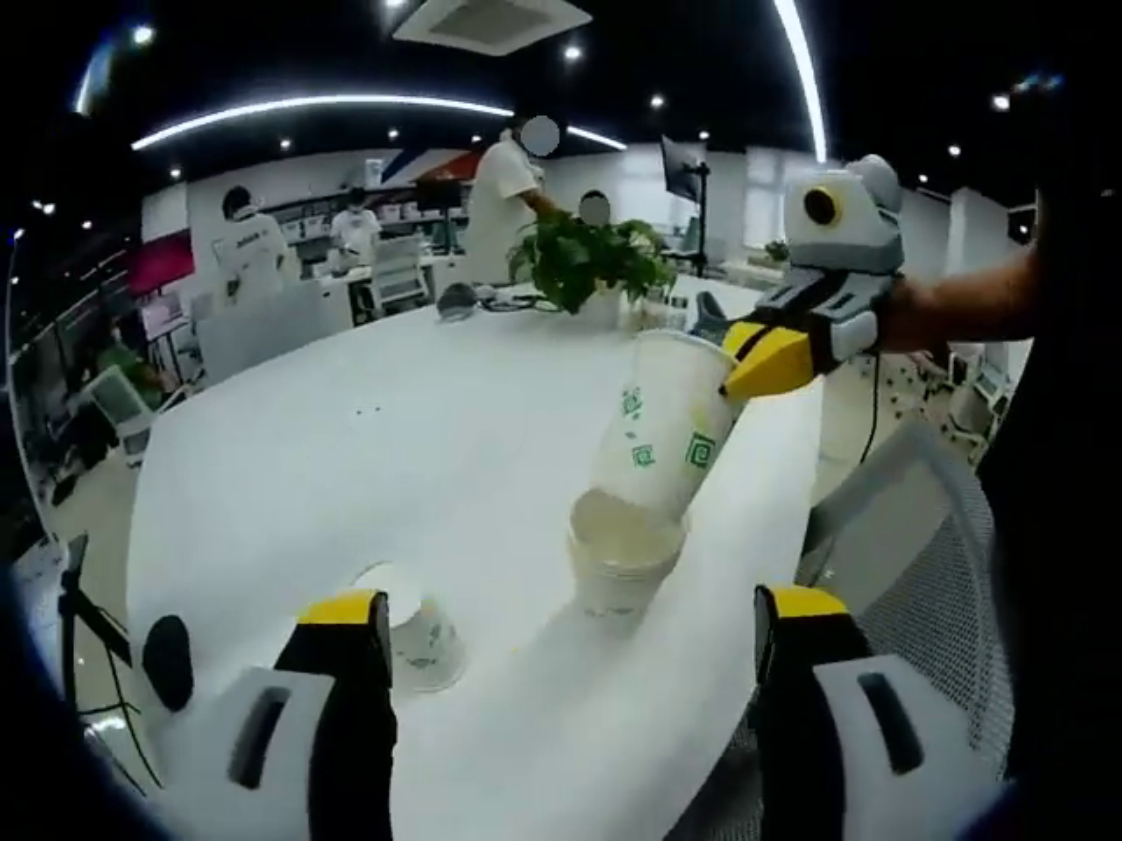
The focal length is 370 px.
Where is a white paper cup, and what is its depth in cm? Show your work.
Location: (672, 419)
Endpoints: (643, 504), (700, 340)
Apparent size = sqrt((700 - 643)**2 + (504 - 340)**2) = 174 px
Physical size ~ 8.1 cm
Distance = focal length * physical size / apparent size = 370 * 8.1 / 174 = 17.2 cm
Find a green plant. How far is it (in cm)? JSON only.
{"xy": [574, 258], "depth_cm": 73.7}
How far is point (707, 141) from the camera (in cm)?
424.0
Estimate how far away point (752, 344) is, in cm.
17.2
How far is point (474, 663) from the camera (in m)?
0.22
